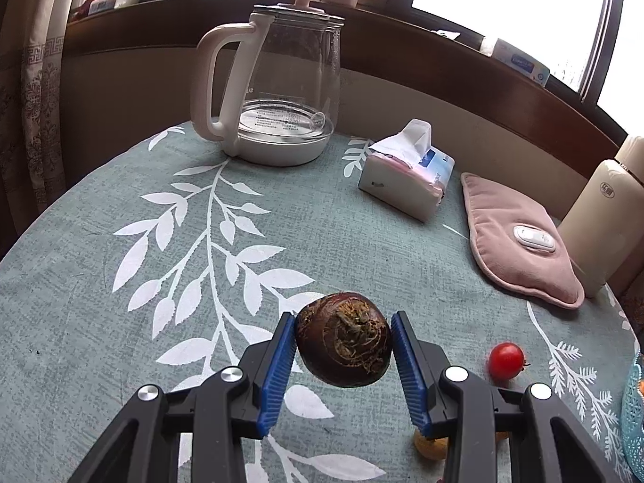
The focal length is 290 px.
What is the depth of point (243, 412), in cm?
6.3
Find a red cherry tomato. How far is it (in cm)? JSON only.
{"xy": [507, 358], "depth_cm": 17.7}
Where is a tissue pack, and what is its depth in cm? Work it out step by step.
Location: (405, 173)
Edges: (372, 144), (447, 184)
Span in pixels = √((447 - 372)² + (184 - 144)²) = 85 px
Real span ≈ 9.6 cm
Depth = focal length · real span / span in pixels = 290 · 9.6 / 85 = 32.8 cm
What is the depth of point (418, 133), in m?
0.360
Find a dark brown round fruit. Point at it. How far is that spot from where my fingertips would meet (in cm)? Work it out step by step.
Where the fingertips would meet: at (343, 320), depth ≈ 13.1 cm
Dark brown round fruit: at (342, 337), depth ≈ 10.5 cm
Forward = object depth - fingertip depth = 10.5 - 13.1 = -2.6 cm
Right of the fingertips ≈ 0.0 cm
Down from the fingertips ≈ 0.0 cm
Straight-line distance = √(forward² + right² + down²) = √((-2.6)² + 0.0² + 0.0²) = 2.6 cm
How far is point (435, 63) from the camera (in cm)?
40.9
